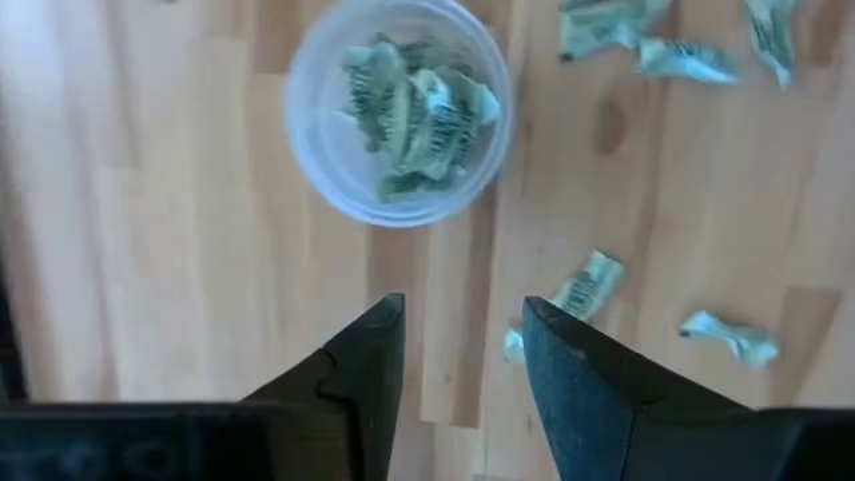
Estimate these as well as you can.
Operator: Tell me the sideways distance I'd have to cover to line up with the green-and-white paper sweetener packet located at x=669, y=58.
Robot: 0.127 metres right to line up with the green-and-white paper sweetener packet located at x=669, y=58.
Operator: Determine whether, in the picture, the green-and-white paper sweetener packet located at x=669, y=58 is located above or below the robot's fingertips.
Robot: The green-and-white paper sweetener packet located at x=669, y=58 appears above the robot's fingertips in the picture.
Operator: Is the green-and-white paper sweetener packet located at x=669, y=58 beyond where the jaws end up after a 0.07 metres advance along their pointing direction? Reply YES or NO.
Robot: YES
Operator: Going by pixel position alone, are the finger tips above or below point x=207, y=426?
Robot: The finger tips appear above point x=207, y=426 in the 2D image.
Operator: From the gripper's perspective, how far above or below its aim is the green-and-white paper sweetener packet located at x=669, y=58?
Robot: Jog 0.072 metres up.
